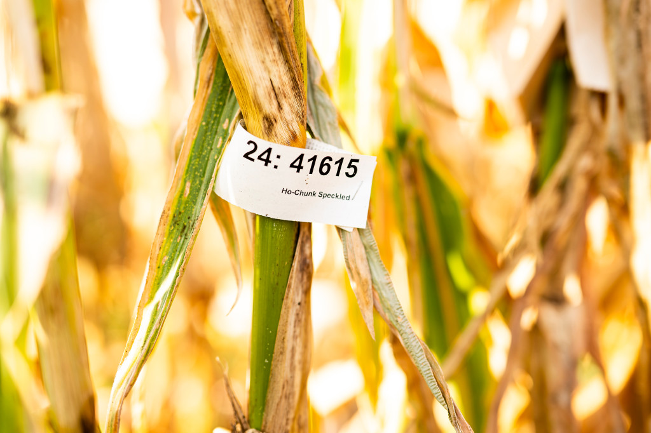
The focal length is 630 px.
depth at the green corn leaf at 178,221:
17.3 in.
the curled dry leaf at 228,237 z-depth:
19.1 in.
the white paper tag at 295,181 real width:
2.2 in.
